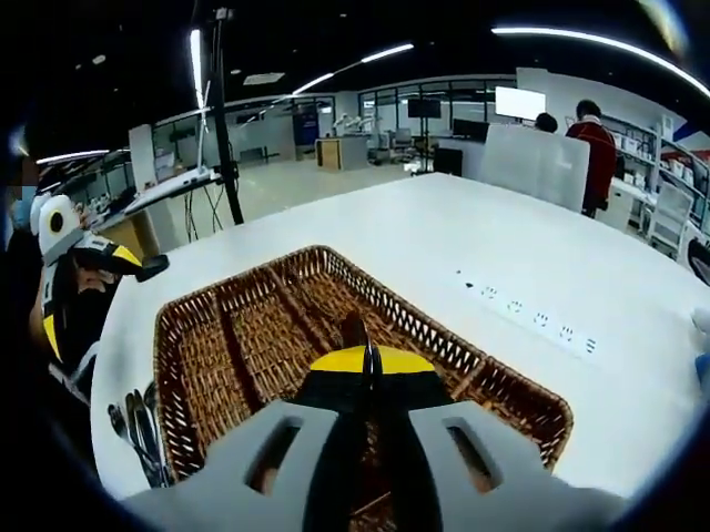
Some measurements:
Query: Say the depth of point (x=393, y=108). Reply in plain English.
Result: From where the picture was taken, point (x=393, y=108) is about 204.1 inches away.
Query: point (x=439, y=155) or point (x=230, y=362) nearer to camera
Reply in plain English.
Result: In the comparison between point (x=439, y=155) and point (x=230, y=362), the closer to the camera is point (x=230, y=362).
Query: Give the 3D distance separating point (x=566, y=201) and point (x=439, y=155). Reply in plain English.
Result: Measured in 3D, the distance from point (x=566, y=201) to point (x=439, y=155) is 140.7 inches.
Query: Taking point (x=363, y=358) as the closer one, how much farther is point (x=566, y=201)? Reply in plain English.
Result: Measured from the camera, point (x=566, y=201) sits behind point (x=363, y=358) by 20.2 inches.
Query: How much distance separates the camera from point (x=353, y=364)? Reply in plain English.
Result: The estimated depth of point (x=353, y=364) from the camera is 3.9 inches.
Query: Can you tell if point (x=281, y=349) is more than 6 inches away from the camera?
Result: yes
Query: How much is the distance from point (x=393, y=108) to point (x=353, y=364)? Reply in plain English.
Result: The actual distance between point (x=393, y=108) and point (x=353, y=364) is close to 248.0 inches.
